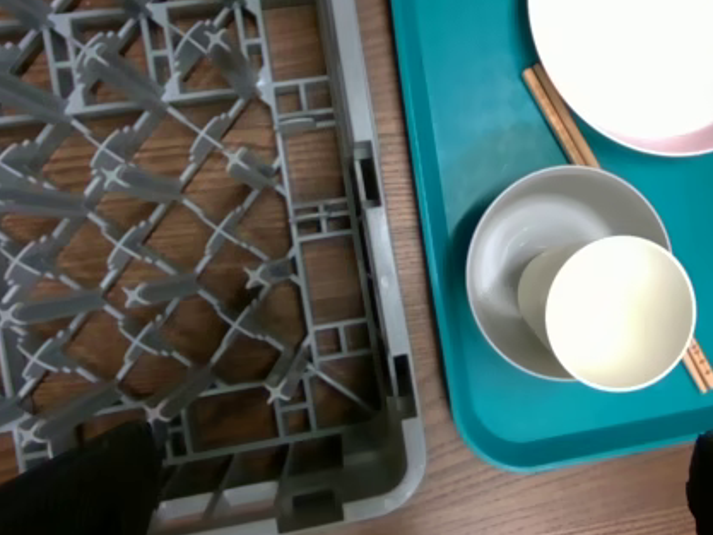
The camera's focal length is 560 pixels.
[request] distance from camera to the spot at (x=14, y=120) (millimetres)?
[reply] about 327 millimetres
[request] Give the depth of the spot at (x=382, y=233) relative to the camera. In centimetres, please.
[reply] about 24.3 centimetres
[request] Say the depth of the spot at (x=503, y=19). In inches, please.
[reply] about 13.2 inches
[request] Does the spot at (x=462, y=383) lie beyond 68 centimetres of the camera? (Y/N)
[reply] N
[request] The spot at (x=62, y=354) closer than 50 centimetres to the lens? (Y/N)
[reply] Y
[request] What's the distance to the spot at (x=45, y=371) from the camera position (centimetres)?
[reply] about 33.7 centimetres
